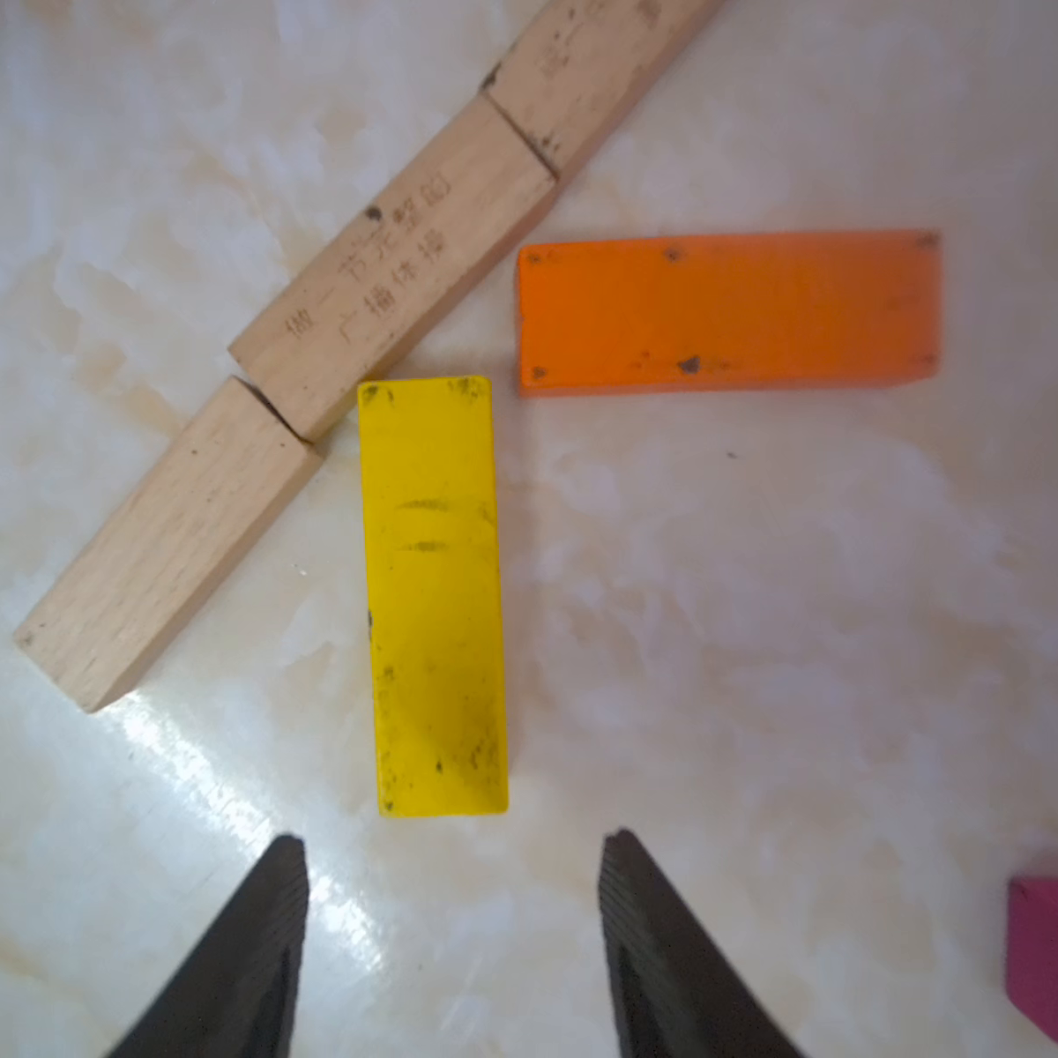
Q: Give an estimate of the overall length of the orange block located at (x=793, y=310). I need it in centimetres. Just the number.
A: 8.9
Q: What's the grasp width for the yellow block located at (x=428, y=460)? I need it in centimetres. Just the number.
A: 2.9
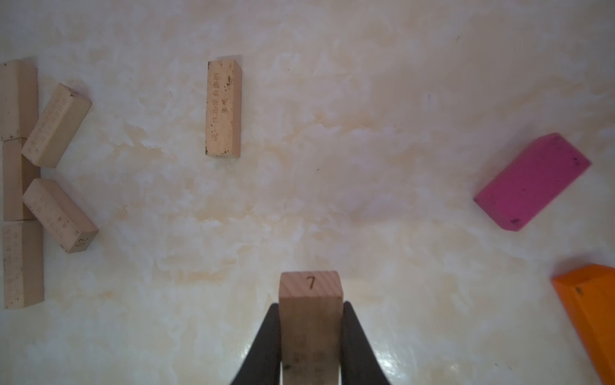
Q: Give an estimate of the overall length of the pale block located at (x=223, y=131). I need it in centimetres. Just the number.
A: 7.8
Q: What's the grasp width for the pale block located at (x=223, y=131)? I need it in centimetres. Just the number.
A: 2.8
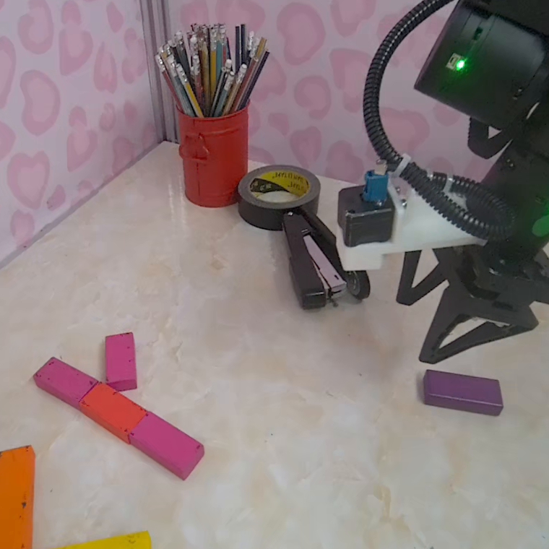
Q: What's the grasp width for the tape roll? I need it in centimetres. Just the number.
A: 9.6
